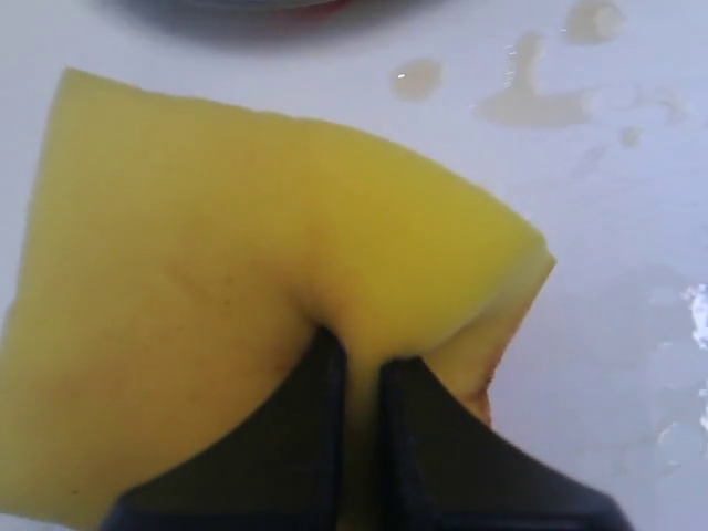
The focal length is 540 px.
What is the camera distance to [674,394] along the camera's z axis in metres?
0.147

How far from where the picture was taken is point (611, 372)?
15.2 cm

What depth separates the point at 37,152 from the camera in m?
0.209

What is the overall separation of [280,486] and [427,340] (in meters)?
0.063

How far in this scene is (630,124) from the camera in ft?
0.519

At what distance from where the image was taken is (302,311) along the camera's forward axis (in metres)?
0.127

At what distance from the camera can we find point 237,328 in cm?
13.2

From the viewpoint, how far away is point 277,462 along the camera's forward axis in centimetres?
6.4

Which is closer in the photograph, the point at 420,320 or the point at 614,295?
the point at 420,320

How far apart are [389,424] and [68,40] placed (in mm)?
205

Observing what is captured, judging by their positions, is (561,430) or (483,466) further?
(561,430)

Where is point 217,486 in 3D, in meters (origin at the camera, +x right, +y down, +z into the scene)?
(-0.014, 0.026, 0.058)

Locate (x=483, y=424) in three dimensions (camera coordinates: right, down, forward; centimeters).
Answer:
(1.9, 2.6, 7.9)

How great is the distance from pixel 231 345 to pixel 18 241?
0.406 ft

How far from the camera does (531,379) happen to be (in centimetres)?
15.7

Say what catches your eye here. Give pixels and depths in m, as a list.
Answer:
- spill (537, 104): 0.165 m

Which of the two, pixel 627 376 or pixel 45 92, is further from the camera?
pixel 45 92
